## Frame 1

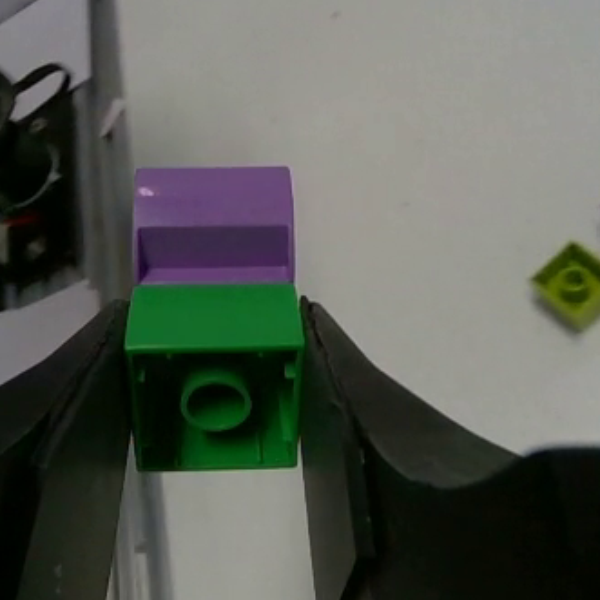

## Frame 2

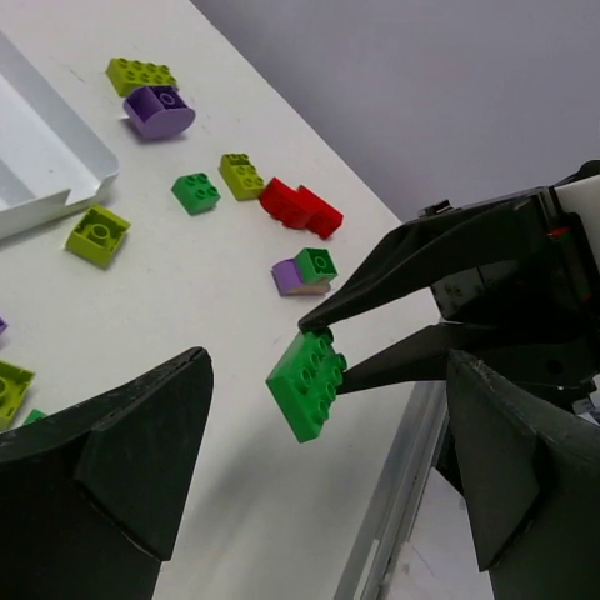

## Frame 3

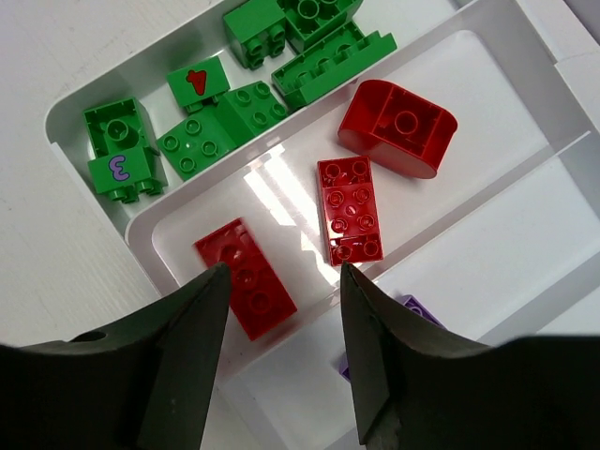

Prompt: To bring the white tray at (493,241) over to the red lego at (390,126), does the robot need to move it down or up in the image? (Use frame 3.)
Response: up

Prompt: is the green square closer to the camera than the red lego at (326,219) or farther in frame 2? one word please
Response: closer

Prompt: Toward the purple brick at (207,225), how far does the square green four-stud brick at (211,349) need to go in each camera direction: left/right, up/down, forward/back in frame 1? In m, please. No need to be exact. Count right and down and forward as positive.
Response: [+0.00, -0.02, +0.02]

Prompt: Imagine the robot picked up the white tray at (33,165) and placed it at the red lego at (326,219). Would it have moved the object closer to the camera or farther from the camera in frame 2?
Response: farther

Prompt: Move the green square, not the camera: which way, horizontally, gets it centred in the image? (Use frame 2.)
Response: right

